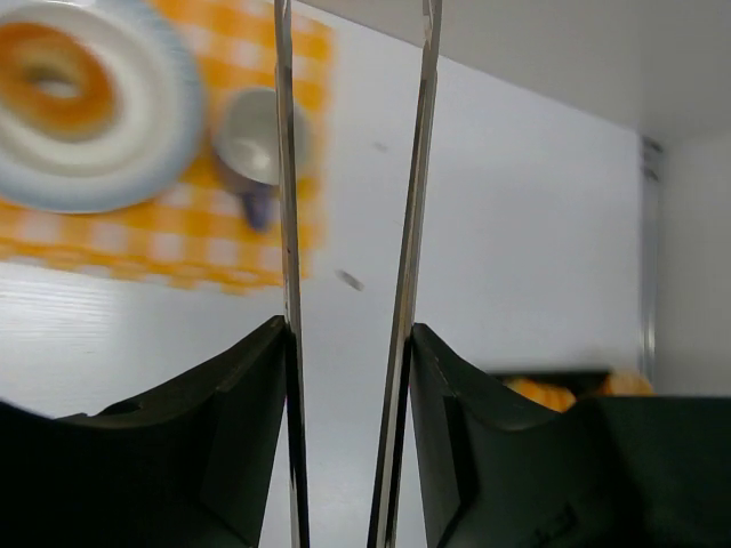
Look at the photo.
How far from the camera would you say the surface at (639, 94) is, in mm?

About 653 mm.

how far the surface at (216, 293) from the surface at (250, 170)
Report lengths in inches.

About 5.6 in.

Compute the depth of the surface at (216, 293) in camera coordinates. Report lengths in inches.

About 17.5 in.

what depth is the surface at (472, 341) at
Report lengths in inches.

About 23.4 in.

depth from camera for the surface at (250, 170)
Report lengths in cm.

About 36.6 cm.

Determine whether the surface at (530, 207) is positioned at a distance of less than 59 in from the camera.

Yep.

